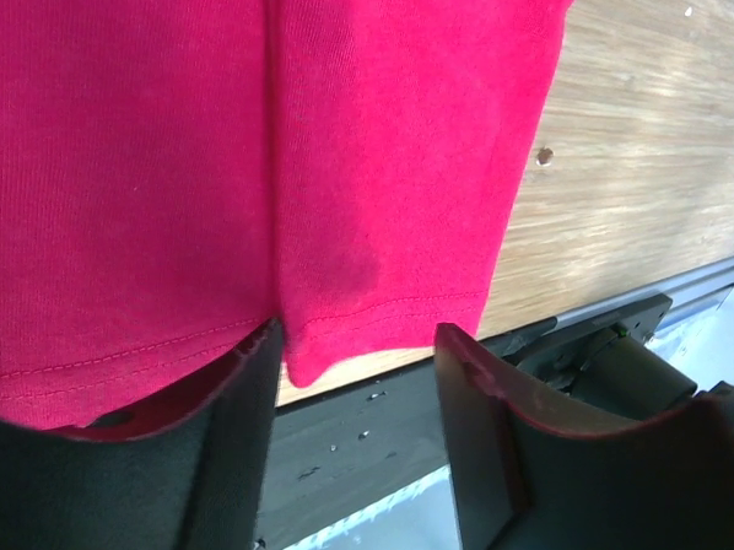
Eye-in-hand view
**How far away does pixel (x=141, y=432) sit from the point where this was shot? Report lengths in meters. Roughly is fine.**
0.07

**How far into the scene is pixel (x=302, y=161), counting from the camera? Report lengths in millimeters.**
117

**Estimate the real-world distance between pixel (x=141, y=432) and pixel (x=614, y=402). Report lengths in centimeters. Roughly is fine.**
30

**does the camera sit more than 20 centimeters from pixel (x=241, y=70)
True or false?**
false

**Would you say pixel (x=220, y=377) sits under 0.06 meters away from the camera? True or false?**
false

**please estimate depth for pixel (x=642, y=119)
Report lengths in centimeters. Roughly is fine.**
21

